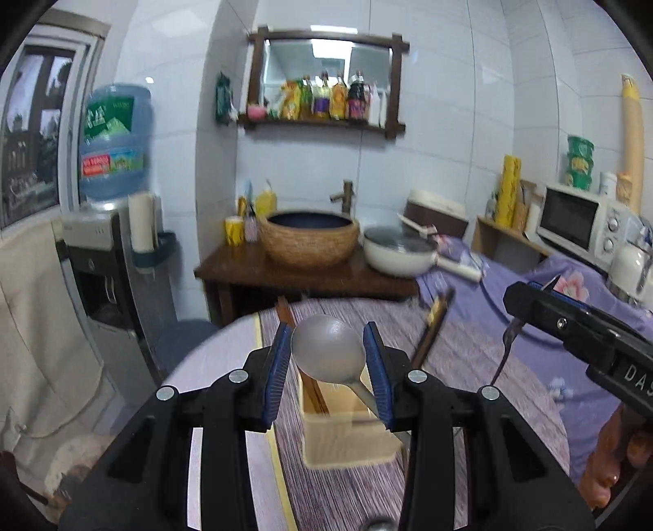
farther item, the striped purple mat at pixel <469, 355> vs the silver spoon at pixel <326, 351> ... the striped purple mat
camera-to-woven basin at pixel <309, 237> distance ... 806 millimeters
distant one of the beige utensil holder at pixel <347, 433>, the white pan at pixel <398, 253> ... the white pan
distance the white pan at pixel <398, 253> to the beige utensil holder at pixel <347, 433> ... 662 millimeters
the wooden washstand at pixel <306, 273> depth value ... 860 millimeters
